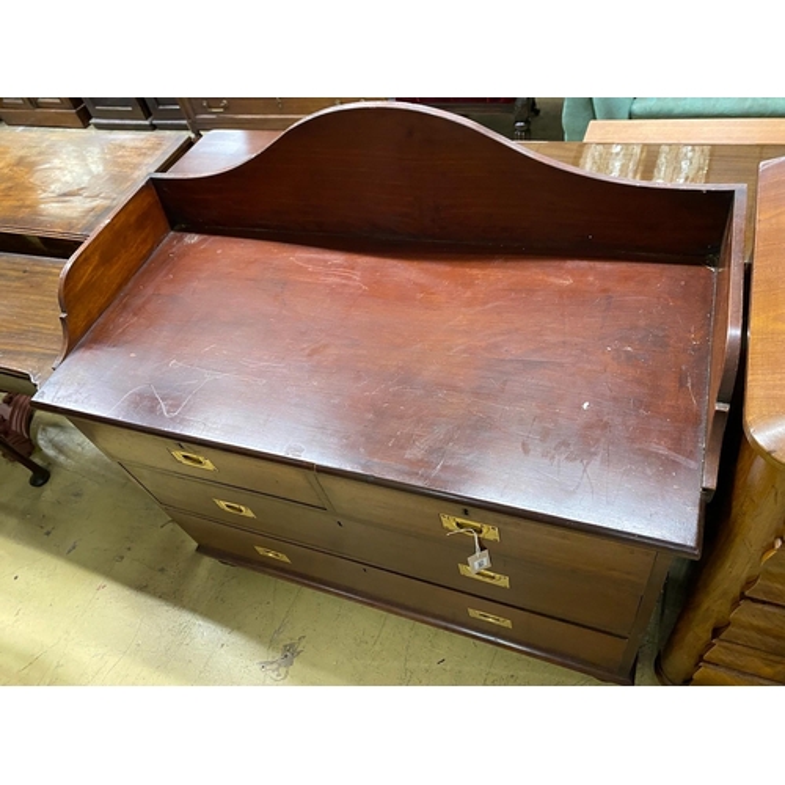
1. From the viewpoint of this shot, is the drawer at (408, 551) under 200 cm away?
Yes.
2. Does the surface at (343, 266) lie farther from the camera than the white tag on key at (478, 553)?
Yes.
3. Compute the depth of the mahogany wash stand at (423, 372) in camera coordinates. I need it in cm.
128.1 cm.
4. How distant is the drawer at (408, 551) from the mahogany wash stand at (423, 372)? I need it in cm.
35.3 cm.
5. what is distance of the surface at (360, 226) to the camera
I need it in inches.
59.1 in.
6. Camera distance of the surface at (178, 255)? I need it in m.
1.595 m.
